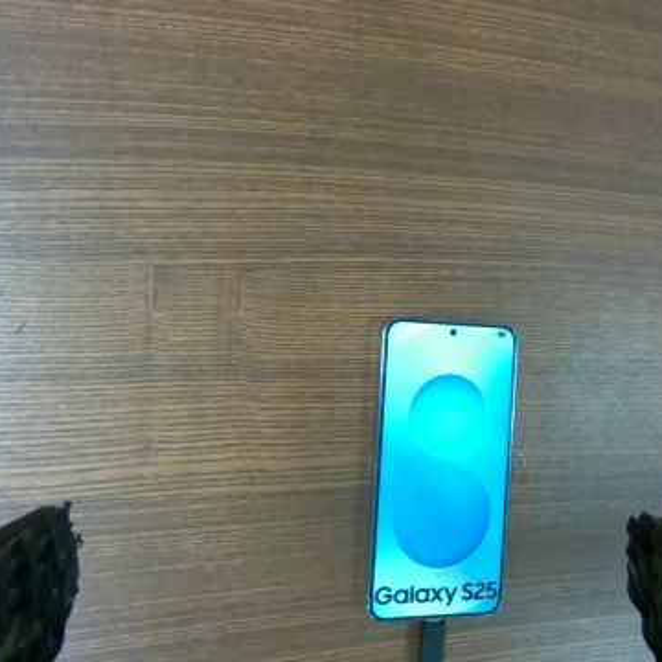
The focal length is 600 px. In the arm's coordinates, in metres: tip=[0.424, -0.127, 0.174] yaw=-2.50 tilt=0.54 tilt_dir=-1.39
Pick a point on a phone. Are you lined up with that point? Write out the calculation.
Phone: pixel (447, 359)
Spot straight below the gripper: (256, 414)
Gap right in the picture ≈ 0.091 m
Gap up in the picture ≈ 0.025 m
Picture right, in the arm's axes = (cos(yaw), sin(yaw)) = (cos(-2.50), sin(-2.50)) = (-0.801, -0.598)
Picture up, in the arm's axes = (-sin(yaw), cos(yaw)) = (0.598, -0.801)
Move = gap right * picture right + gap up * picture up = 0.091 * (-0.801, -0.598) + 0.025 * (0.598, -0.801) = (-0.058, -0.074) m
New position = tip + move = (0.424, -0.127) + (-0.058, -0.074) = (0.366, -0.201) m
Length of the move = sqrt((-0.058)^2 + (-0.074)^2) = 0.094 m
Lined up (within 0.02 m)? 0.094 >= 0.02, so no
